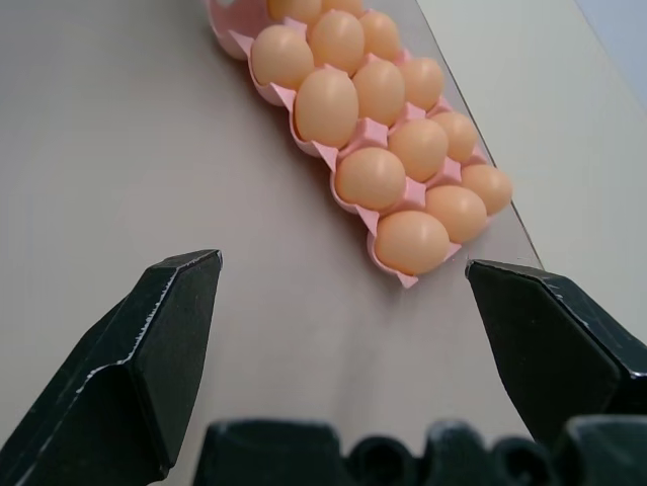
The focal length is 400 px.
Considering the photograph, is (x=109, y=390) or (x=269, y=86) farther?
(x=269, y=86)

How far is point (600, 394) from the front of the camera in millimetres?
61

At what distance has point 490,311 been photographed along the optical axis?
93 mm

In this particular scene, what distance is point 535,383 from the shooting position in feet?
0.246

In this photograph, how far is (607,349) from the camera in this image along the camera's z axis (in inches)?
2.35

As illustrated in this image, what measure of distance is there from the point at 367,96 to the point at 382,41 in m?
0.061

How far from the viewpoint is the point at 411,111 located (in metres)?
0.284

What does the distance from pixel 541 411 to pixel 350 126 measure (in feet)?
0.655

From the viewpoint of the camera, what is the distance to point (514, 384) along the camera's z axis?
8.3cm

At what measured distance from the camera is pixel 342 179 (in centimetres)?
23.6

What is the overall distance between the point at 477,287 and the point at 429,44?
0.377m

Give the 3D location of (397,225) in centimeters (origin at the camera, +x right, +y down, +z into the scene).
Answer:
(4.3, -1.1, 23.6)

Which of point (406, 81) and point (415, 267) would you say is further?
point (406, 81)

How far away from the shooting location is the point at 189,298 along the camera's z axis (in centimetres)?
7.8

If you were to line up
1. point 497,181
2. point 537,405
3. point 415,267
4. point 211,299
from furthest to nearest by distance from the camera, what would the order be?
point 497,181, point 415,267, point 211,299, point 537,405

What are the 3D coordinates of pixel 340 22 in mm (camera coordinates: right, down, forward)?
(12, -150, 269)

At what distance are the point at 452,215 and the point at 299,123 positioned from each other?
112mm

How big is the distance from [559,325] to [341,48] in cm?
25.2

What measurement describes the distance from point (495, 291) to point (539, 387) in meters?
0.023

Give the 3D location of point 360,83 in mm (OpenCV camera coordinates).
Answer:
(25, -106, 265)

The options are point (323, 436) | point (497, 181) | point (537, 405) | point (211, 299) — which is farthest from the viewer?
point (497, 181)

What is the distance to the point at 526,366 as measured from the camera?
78 mm

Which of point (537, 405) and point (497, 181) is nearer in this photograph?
point (537, 405)
